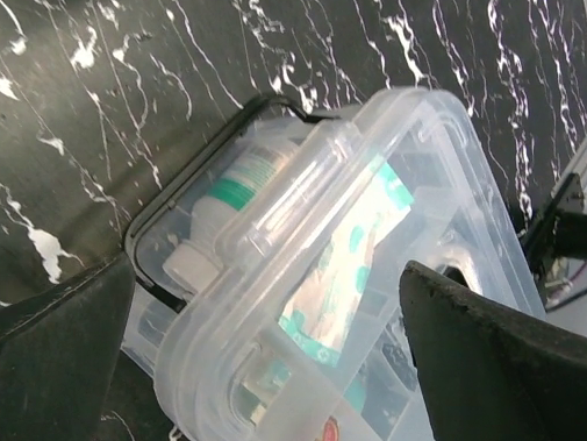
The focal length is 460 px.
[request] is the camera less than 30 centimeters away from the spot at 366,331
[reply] yes
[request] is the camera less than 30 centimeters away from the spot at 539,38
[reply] no
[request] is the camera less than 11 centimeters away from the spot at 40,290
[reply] no
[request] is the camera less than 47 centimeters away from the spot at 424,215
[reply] yes
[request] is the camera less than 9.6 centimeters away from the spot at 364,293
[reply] no
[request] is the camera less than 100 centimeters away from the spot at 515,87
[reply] yes
